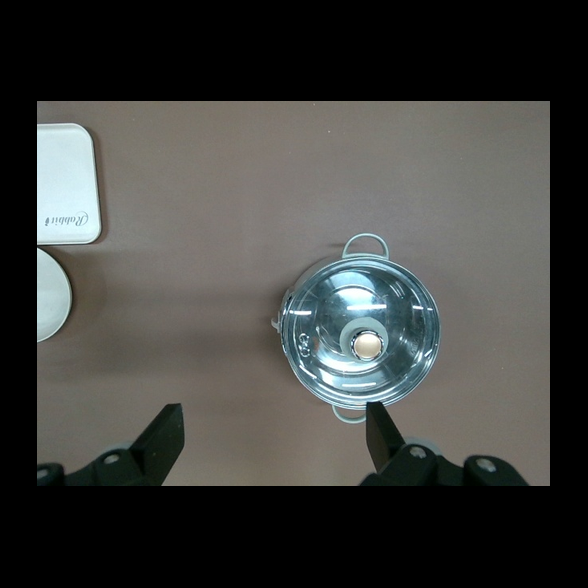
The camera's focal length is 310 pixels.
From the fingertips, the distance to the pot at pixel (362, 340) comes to 0.29 metres.
